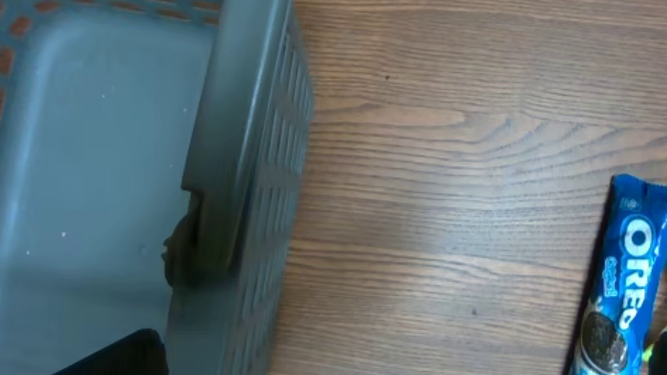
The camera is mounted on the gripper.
end effector lateral offset to the Oreo pack near (628,298) (centimetres; positive means left): -17.8
axial distance tip to the Oreo pack near (628,298) (centimetres): 21.4
